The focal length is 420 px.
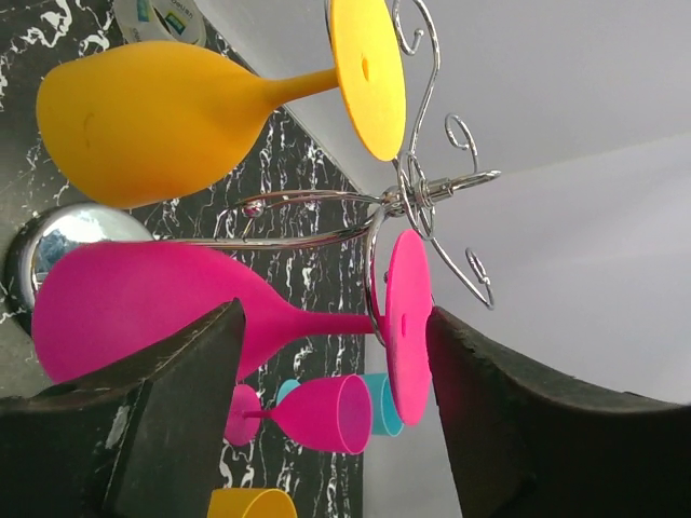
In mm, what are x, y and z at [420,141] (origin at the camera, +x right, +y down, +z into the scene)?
(173, -250, 882)

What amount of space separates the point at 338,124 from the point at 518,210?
424 mm

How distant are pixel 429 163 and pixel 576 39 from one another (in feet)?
1.169

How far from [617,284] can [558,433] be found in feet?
2.699

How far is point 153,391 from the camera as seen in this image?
0.081 m

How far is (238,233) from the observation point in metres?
0.593

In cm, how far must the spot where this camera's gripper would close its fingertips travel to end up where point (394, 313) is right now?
2.4

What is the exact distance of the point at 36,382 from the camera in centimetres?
33.9

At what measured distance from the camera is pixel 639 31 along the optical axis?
644mm

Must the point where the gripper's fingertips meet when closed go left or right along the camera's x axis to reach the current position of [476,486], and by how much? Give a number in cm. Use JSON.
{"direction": "right", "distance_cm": 3.4}

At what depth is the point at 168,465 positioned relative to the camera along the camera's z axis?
89 mm

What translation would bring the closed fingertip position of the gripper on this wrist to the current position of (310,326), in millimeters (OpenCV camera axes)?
(-10, 9, 34)

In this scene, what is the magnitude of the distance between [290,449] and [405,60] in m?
0.651

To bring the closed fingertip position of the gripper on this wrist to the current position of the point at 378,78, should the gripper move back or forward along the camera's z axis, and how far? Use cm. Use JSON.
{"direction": "forward", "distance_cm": 3.0}

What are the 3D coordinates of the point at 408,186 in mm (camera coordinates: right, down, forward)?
(41, -44, 247)

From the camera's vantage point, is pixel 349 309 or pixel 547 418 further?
pixel 349 309

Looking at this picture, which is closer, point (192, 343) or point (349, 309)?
point (192, 343)

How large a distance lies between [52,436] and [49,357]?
172mm

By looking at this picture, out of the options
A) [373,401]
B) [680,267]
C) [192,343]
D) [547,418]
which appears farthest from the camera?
[680,267]

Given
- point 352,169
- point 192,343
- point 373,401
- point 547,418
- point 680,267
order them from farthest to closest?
point 352,169 > point 680,267 > point 373,401 > point 192,343 > point 547,418

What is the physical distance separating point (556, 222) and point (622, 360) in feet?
0.953

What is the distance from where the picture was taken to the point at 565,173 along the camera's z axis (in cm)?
88.7

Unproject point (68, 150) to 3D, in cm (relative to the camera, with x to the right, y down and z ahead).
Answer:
(-13.3, -5.5, 20.6)

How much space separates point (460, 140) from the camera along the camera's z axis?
872mm

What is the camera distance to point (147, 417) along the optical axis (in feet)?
0.258

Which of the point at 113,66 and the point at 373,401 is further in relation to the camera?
the point at 373,401

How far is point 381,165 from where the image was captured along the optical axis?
0.962 metres
